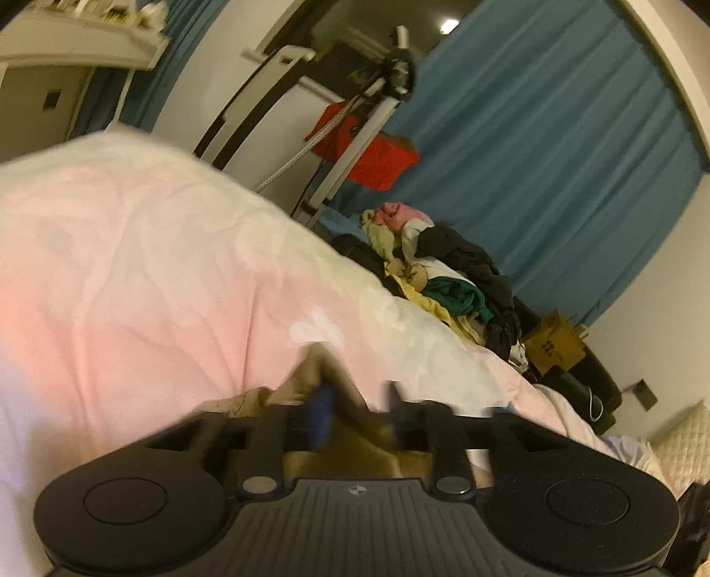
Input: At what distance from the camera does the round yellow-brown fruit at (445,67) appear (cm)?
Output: Not in this picture.
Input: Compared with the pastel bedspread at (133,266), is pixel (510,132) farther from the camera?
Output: Yes.
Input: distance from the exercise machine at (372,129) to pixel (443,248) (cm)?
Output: 47.3
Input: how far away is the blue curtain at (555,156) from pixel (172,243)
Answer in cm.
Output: 160.7
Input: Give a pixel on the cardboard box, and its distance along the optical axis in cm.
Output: (555,342), 142.1 cm
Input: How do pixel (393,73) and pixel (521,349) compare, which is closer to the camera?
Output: pixel (393,73)
